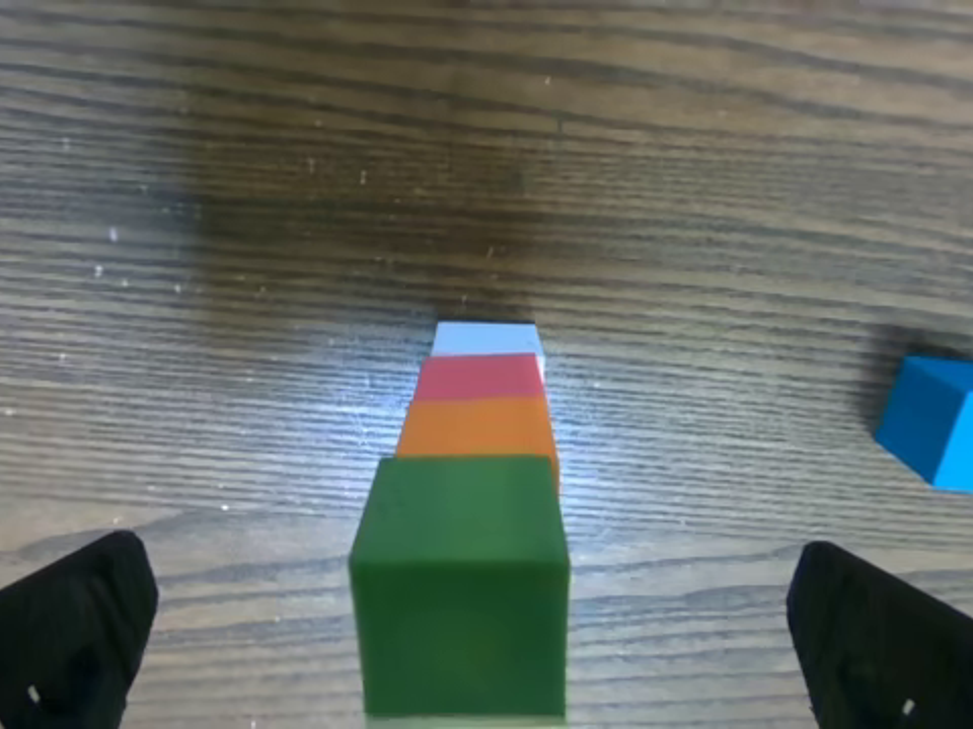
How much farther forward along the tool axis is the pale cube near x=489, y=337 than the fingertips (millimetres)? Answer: About 73 mm, forward only.
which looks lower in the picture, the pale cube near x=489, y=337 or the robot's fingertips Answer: The robot's fingertips are lower in the picture.
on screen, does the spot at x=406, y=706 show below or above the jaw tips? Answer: In the 2D image, the spot at x=406, y=706 is below the jaw tips.
